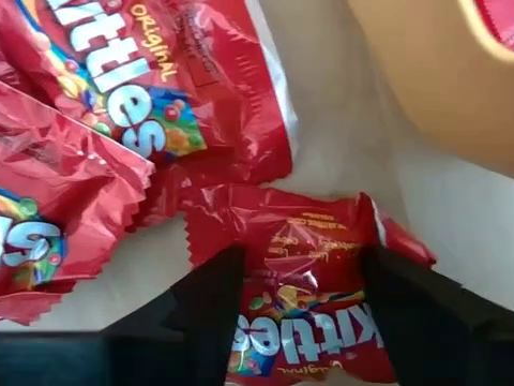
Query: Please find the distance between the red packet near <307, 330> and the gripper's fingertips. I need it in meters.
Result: 0.024
